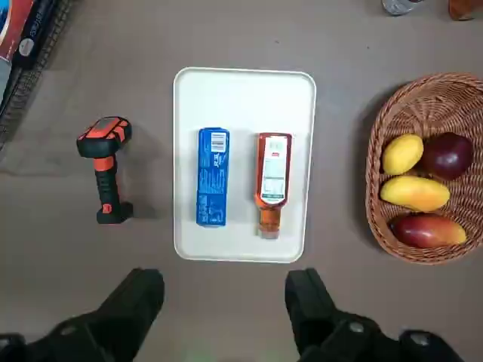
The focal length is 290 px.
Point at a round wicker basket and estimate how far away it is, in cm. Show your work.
Pixel: (438, 103)
Opposite edges: (424, 78), (424, 263)
Span in the image = 263 - 78 = 185 px
Physical span ≈ 33.6 cm
Distance from the camera = focal length * physical span / span in the image = 290 * 33.6 / 185 = 52.7 cm
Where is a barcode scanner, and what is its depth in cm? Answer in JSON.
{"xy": [99, 142], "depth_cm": 47.8}
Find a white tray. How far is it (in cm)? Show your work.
Pixel: (245, 102)
Opposite edges: (239, 260), (245, 70)
Span in the image = sqrt((245 - 239)^2 + (260 - 70)^2) = 190 px
Physical span ≈ 37.7 cm
Distance from the camera = focal length * physical span / span in the image = 290 * 37.7 / 190 = 57.5 cm
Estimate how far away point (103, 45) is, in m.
0.533
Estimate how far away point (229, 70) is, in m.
0.538
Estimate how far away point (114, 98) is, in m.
0.551
